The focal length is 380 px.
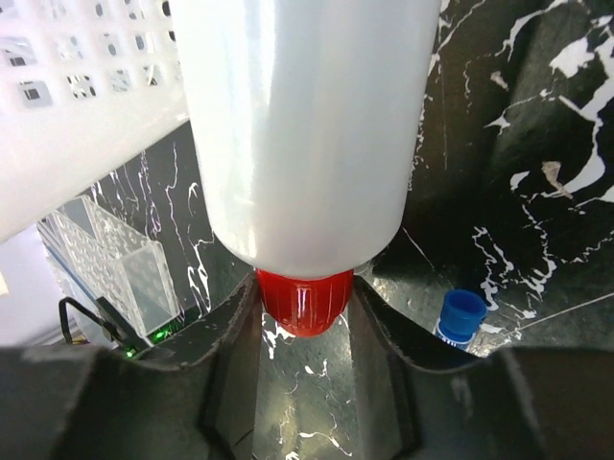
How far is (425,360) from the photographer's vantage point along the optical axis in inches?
2.63

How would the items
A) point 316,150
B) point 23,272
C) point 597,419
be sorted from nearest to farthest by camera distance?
point 597,419, point 316,150, point 23,272

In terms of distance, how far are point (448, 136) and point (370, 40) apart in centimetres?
5.1

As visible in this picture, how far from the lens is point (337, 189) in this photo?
84 mm

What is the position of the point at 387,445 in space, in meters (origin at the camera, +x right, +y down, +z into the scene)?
(0.015, 0.041, 0.072)

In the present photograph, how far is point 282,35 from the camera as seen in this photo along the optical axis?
0.065 meters

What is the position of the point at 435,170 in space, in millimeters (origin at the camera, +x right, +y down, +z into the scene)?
(38, -20, 116)

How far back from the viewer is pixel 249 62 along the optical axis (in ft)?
0.225

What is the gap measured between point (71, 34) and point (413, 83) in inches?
3.76

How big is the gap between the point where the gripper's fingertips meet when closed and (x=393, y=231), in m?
0.054

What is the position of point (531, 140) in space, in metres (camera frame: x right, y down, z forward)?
(0.056, -0.024, 0.095)

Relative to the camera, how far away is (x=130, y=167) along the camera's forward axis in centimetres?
26.2

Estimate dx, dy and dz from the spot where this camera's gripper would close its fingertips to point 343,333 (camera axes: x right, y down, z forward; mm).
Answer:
(18, 29, 33)

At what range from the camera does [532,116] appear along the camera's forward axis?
0.093 meters

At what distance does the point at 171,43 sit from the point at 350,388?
0.179 metres

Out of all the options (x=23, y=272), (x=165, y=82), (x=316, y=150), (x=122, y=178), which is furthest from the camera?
(x=23, y=272)

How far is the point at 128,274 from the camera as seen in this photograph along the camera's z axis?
0.274 m

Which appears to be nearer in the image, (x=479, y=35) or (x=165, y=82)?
(x=479, y=35)

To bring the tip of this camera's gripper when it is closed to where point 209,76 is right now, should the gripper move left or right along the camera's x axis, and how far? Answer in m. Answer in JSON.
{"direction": "left", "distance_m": 0.019}

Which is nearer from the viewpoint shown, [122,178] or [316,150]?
[316,150]

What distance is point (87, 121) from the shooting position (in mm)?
114

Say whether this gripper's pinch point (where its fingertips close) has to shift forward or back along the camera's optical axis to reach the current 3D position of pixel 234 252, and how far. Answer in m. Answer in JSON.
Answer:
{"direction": "back", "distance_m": 0.043}

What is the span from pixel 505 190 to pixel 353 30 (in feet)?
0.214

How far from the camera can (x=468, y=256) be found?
12.0 centimetres

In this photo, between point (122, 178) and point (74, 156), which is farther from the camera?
point (122, 178)

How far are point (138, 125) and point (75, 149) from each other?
27mm

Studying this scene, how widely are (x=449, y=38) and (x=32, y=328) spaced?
2.746 feet
